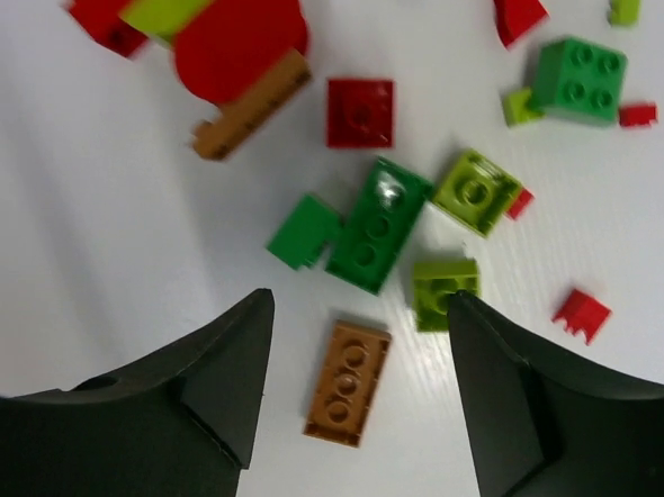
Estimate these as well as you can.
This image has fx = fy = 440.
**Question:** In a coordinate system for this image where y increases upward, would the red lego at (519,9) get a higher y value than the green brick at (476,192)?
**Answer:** Yes.

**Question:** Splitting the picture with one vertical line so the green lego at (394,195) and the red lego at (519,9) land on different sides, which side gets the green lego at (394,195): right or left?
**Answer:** Left.

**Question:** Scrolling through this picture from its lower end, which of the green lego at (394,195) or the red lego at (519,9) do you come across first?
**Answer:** The green lego.

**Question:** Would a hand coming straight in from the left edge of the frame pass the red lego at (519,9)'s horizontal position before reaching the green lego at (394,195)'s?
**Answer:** No.

